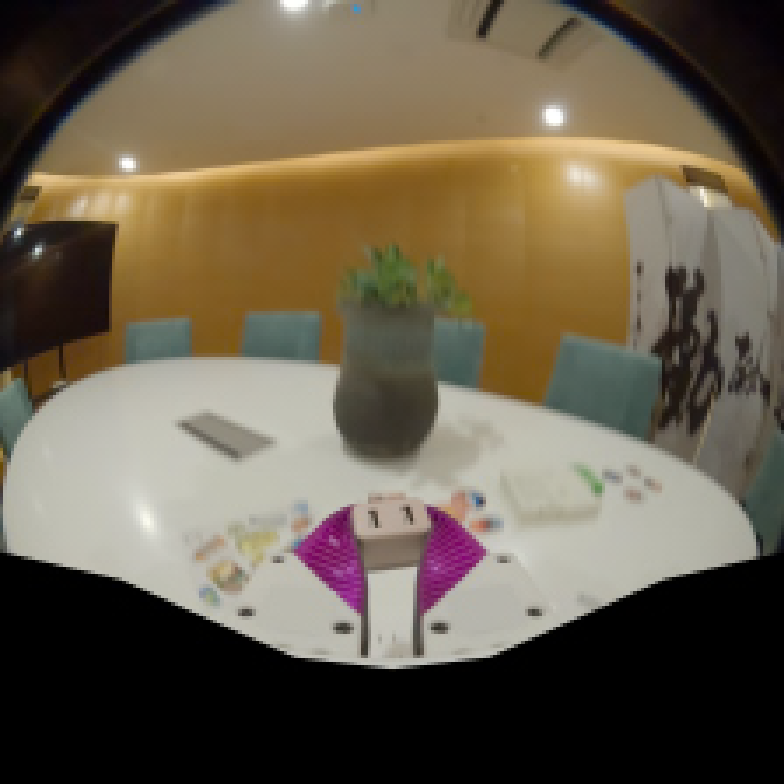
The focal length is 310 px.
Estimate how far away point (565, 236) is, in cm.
192.7
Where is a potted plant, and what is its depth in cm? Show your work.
Pixel: (386, 404)
Edge pixels: (354, 450), (415, 268)
Size in the image = sqrt((415 - 354)^2 + (450 - 268)^2) = 192 px
Real size ≈ 33.4 cm
Distance from the camera = focal length * real size / size in the image = 310 * 33.4 / 192 = 53.9 cm
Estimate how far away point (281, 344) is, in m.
1.581
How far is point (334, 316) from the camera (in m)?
2.934
